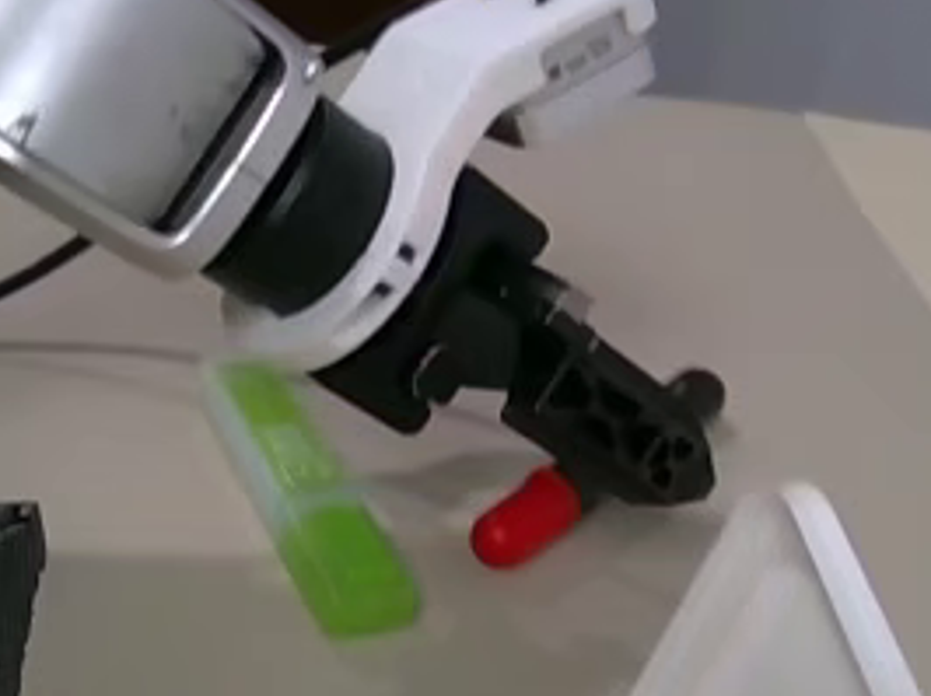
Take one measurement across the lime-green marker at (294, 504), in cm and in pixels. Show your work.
Physical size ≈ 2.8 cm
Endpoints: (264, 523), (345, 474)
Size in pixels = sqrt((345 - 264)^2 + (523 - 474)^2) = 95 px
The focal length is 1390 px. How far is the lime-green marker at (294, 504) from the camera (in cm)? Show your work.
Distance = focal length * physical size / size in pixels = 1390 * 2.8 / 95 = 41.0 cm
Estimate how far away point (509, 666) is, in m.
0.36
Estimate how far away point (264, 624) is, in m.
0.36
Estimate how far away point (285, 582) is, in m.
0.37
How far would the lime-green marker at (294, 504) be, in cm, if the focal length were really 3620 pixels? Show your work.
Distance = focal length * physical size / size in pixels = 3620 * 2.8 / 95 = 106.7 cm
